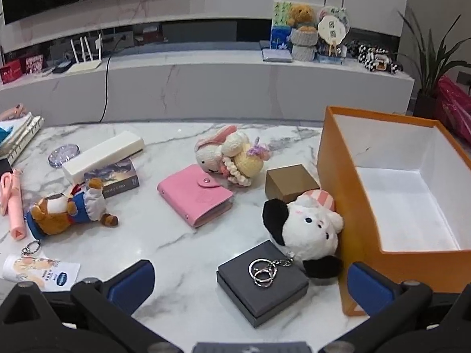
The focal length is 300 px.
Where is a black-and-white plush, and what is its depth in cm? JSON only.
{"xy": [305, 230], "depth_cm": 33.7}
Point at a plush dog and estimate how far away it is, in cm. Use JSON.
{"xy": [56, 212], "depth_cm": 35.9}
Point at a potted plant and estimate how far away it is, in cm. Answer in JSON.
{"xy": [436, 62], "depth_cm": 132.7}
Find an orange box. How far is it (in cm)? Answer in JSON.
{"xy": [422, 215], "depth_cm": 45.2}
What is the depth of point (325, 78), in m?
1.39
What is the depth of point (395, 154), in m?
0.50
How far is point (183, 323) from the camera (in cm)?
31.3
